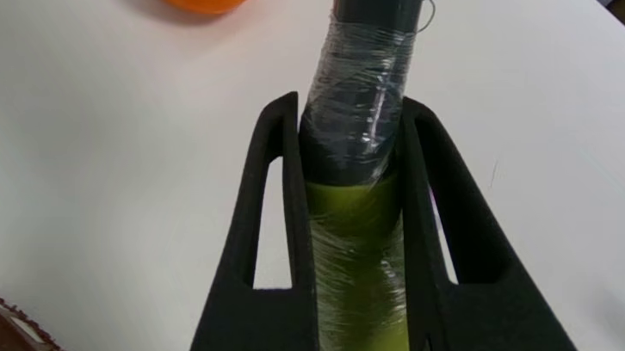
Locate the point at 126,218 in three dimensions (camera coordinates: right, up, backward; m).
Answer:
(-0.094, -0.021, -0.281)

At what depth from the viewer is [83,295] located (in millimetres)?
263

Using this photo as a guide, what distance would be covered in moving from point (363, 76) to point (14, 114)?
251 mm

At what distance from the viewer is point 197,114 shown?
1.027 ft

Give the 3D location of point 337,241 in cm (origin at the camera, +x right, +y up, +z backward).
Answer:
(0.5, -1.3, -11.2)

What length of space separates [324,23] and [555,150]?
0.573 feet

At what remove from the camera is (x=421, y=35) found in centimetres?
37.7

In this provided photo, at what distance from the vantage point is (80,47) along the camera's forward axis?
1.025 ft

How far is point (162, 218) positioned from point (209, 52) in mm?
108

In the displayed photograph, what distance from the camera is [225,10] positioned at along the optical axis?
31.1 centimetres

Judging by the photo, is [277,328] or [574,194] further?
[574,194]

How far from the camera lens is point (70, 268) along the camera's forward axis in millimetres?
266

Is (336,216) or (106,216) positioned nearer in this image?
(336,216)

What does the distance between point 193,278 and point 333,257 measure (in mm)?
179

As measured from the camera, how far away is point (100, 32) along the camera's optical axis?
1.045 ft

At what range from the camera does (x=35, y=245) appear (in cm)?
26.6

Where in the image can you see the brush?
(357, 269)

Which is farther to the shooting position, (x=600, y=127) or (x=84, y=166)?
(x=600, y=127)
